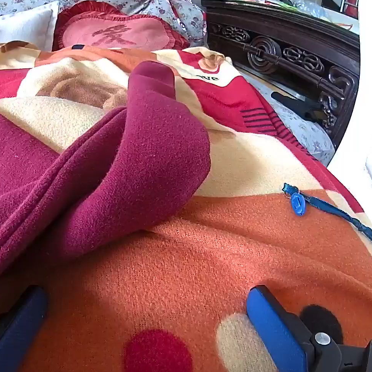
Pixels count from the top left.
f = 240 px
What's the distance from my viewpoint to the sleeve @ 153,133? 10.5 centimeters, roughly.
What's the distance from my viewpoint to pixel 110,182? 8.7 centimeters, roughly.
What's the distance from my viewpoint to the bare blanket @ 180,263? 10.7 centimeters, roughly.
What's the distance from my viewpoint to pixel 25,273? 8.3 centimeters, roughly.
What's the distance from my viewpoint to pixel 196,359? 7.7 centimeters, roughly.
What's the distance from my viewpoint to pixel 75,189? 8.5 centimeters, roughly.
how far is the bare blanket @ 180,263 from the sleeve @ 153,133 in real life approx 6.1 centimeters
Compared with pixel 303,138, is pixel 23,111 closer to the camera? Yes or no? yes
